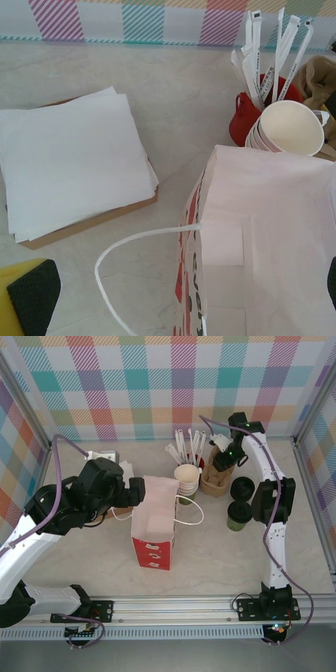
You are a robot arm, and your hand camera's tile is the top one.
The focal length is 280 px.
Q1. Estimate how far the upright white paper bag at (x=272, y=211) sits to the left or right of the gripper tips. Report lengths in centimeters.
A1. 10.3 to the right

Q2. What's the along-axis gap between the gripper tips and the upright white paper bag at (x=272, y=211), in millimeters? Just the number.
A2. 221

